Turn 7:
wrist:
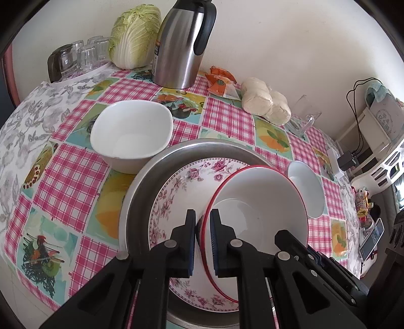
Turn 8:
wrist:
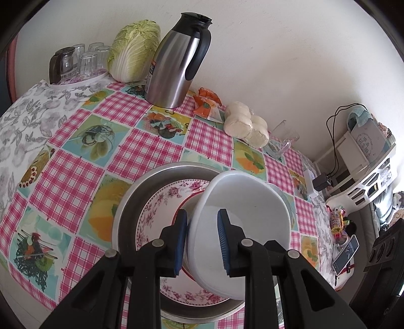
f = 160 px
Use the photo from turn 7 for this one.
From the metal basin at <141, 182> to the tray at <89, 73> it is 43.6 centimetres.
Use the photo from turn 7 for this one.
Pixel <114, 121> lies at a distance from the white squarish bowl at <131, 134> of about 4.3 centimetres.
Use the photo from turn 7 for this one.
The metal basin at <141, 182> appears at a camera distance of 14.9 centimetres.
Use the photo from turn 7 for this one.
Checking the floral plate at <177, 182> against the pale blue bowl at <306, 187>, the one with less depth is the floral plate.
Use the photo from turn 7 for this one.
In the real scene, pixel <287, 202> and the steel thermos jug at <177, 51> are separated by 36.4 centimetres, point to point.
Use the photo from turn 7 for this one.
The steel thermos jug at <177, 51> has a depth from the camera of 26.8 centimetres.
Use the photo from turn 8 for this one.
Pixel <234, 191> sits 15.5 centimetres from the camera.
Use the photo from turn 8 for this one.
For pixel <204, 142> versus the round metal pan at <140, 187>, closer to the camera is the round metal pan at <140, 187>.
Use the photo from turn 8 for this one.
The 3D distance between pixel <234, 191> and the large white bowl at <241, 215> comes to 3.6 centimetres.
